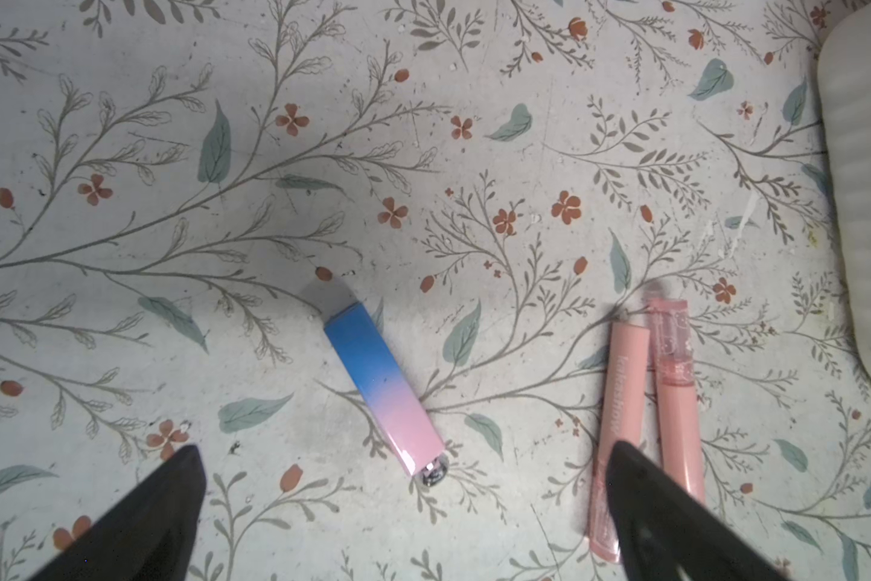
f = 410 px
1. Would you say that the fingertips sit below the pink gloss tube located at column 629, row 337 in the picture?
yes
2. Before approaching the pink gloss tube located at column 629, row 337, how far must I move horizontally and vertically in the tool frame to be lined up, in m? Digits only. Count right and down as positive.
(0.111, 0.044)
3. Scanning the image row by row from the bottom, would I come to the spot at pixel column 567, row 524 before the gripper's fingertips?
yes
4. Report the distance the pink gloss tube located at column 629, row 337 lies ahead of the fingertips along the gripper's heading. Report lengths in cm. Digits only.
9.3
